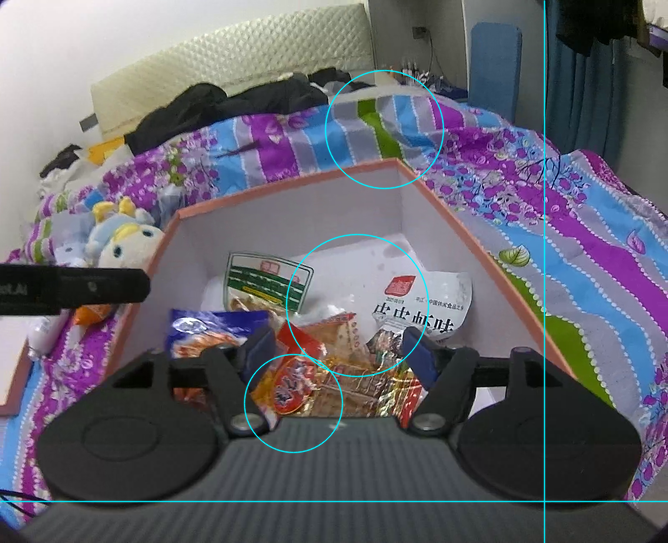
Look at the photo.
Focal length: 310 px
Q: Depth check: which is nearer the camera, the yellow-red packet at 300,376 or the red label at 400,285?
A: For the yellow-red packet at 300,376 versus the red label at 400,285, closer to the camera is the yellow-red packet.
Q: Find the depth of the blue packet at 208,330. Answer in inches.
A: The depth of the blue packet at 208,330 is 11.9 in.
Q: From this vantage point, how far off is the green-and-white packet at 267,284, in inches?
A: Measured from the camera, the green-and-white packet at 267,284 is 13.9 in away.
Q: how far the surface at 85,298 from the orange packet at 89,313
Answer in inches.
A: As the crow flies, the surface at 85,298 to the orange packet at 89,313 is 14.9 in.
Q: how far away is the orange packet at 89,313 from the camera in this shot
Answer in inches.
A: Seen from the camera, the orange packet at 89,313 lies at a depth of 14.1 in.
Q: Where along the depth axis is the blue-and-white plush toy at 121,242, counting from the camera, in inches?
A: Seen from the camera, the blue-and-white plush toy at 121,242 lies at a depth of 14.5 in.
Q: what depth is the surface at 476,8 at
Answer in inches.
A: In camera coordinates, the surface at 476,8 has a depth of 45.9 in.
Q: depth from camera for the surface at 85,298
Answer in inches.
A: The depth of the surface at 85,298 is 4.0 in.
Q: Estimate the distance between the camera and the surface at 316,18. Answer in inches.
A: As far as I can tell, the surface at 316,18 is 56.4 in from the camera.
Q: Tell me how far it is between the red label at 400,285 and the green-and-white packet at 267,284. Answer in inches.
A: The straight-line distance between the red label at 400,285 and the green-and-white packet at 267,284 is 6.0 in.
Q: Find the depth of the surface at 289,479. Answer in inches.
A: The camera sees the surface at 289,479 at a depth of 1.6 in.
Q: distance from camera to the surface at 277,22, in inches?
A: The surface at 277,22 appears at a camera distance of 55.4 in.
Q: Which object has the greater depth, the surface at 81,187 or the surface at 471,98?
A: In this photo, of the surface at 81,187 and the surface at 471,98, the more distant one is the surface at 471,98.
